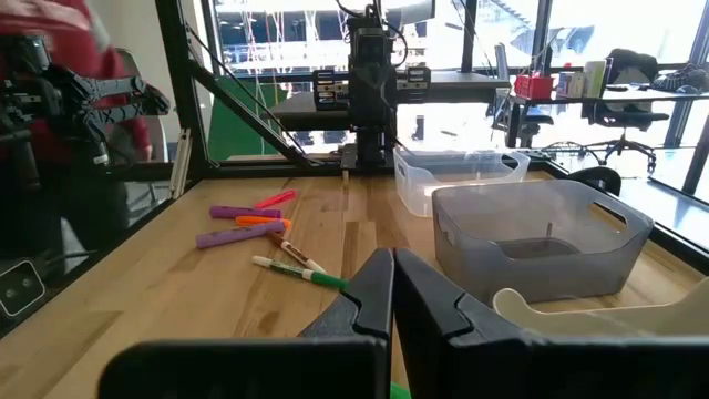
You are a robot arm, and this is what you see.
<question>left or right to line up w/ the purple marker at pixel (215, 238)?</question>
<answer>left</answer>
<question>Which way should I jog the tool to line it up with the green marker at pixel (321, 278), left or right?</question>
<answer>left</answer>
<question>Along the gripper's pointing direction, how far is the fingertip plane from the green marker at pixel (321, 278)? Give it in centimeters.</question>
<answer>25.7 centimeters</answer>
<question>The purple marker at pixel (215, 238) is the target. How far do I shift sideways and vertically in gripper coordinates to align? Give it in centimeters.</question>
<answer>left 21.1 centimeters, down 16.5 centimeters</answer>
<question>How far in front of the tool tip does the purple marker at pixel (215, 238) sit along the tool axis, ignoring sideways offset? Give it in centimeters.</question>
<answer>34.2 centimeters</answer>
